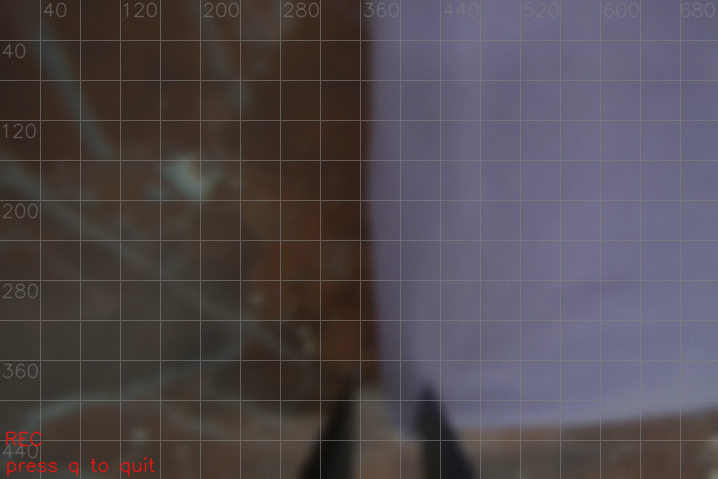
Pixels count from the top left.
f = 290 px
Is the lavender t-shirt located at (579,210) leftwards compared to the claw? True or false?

False

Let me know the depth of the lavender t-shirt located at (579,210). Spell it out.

Seven centimetres

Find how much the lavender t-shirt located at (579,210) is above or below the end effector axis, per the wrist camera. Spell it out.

Six centimetres up

